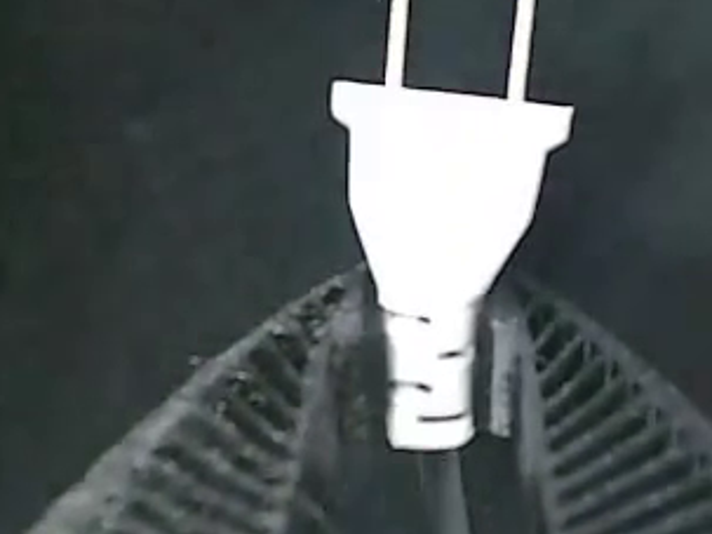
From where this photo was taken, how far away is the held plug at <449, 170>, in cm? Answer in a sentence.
The range from the camera to the held plug at <449, 170> is 10.2 centimetres.

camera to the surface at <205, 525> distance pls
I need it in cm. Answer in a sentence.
The distance from the camera to the surface at <205, 525> is 8.9 centimetres.

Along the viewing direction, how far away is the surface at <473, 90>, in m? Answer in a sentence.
The distance from the camera to the surface at <473, 90> is 0.132 metres.

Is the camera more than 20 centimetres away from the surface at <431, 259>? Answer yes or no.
No

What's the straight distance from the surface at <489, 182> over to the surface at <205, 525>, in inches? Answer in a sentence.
The distance from the surface at <489, 182> to the surface at <205, 525> is 1.6 inches.

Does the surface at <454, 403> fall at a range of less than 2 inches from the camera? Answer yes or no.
No

